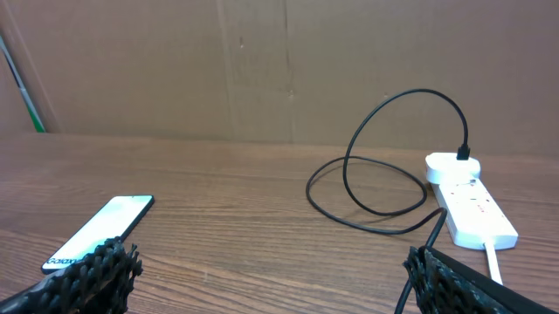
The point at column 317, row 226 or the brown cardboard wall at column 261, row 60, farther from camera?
The brown cardboard wall at column 261, row 60
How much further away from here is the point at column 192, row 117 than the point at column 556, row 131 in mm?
211 mm
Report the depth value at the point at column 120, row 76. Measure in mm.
739 mm
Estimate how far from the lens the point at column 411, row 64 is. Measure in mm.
522 mm
